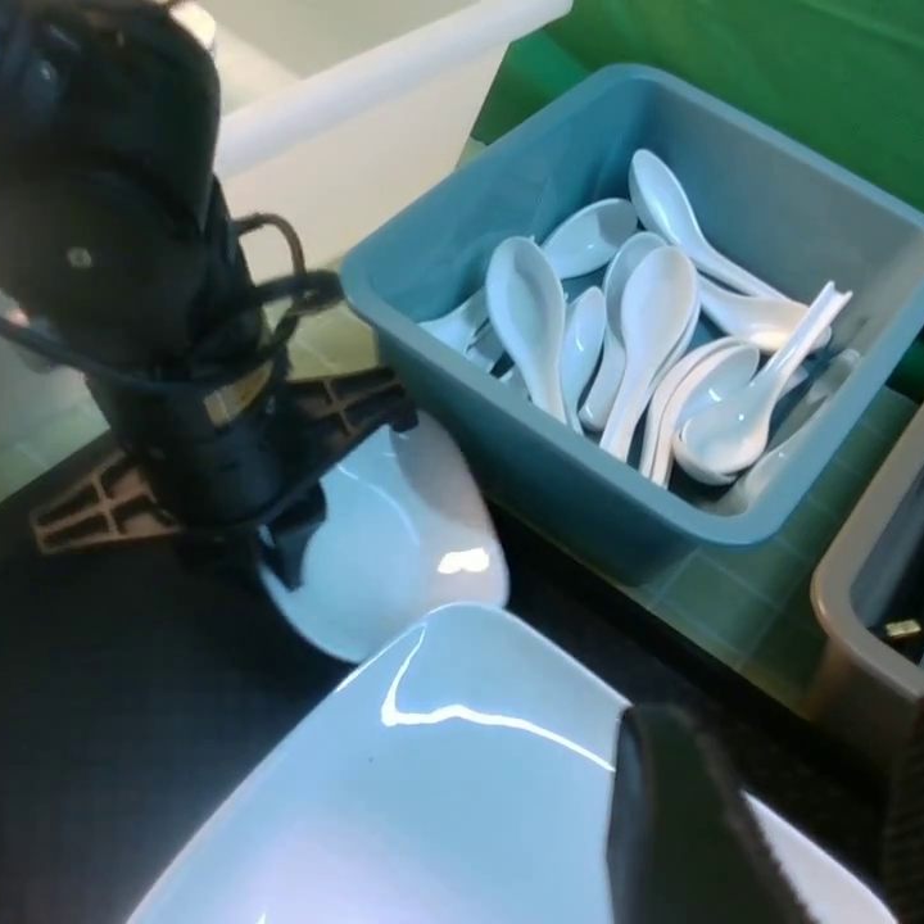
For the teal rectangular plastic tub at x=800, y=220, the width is twenty-two centimetres.
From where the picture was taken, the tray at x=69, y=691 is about forty-seven centimetres away.
